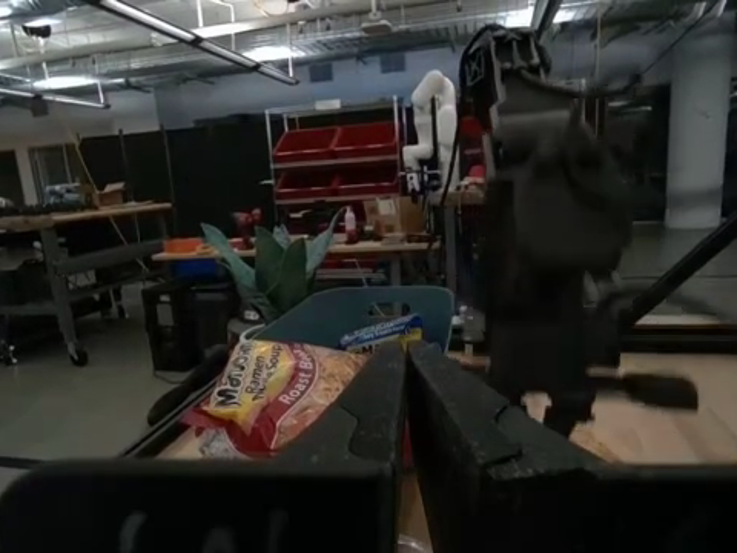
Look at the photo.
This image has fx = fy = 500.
[request] The point at x=363, y=89: more than 2.1 m from the lens or not?
[reply] yes
[request] Distance of the point at x=727, y=74 from the lens?
[reply] Roughly 3.91 m from the viewpoint.
[request] Please estimate how far the point at x=6, y=317 lies from the point at x=360, y=326.
[reply] About 3.37 m, straight-line.
[request] I want to know how far the point at x=360, y=326 is from the camera.
[reply] It's roughly 0.60 m from the lens.
[request] what depth is the point at x=172, y=51 at
[reply] Roughly 4.57 m from the viewpoint.
[request] The point at x=172, y=51 to the point at x=727, y=74, how far?
[reply] ~4.71 m
